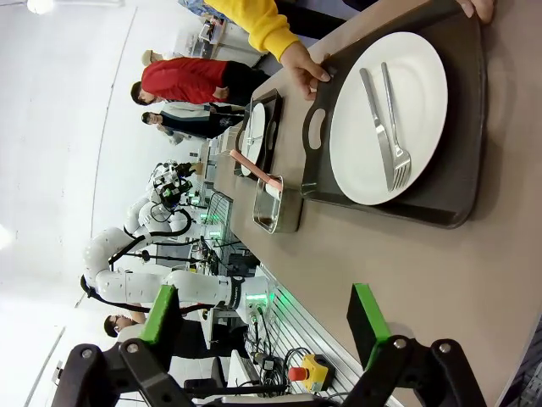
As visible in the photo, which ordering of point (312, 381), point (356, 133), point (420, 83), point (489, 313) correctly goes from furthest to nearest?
point (312, 381) > point (356, 133) > point (420, 83) > point (489, 313)

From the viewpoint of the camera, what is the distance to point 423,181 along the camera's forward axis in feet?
1.154

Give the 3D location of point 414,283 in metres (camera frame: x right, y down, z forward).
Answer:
(0.173, 0.091, 0.341)

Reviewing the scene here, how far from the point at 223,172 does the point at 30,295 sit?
381.5 centimetres

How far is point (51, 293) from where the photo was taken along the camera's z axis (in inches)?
151.20

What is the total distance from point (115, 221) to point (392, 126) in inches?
179.10

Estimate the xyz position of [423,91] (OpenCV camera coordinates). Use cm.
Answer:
(19.9, -15.3, 35.1)

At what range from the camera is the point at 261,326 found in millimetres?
1145

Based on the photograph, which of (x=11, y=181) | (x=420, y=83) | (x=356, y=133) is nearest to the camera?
(x=420, y=83)

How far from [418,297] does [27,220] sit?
5.048 metres

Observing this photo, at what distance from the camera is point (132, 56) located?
12.442ft

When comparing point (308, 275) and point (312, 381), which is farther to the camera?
point (312, 381)

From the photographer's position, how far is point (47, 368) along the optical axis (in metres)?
2.377

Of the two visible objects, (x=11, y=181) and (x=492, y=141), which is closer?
(x=492, y=141)

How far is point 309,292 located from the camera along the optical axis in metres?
0.581

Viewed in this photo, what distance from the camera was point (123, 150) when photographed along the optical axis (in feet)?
13.264

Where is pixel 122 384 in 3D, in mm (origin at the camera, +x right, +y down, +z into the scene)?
(-54, 63, 89)

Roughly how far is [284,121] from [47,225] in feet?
14.732

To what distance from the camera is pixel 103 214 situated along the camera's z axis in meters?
4.105

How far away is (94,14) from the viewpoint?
3406 mm

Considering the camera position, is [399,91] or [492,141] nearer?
[492,141]

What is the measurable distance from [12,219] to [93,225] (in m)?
1.414

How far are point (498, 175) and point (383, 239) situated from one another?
0.192 m
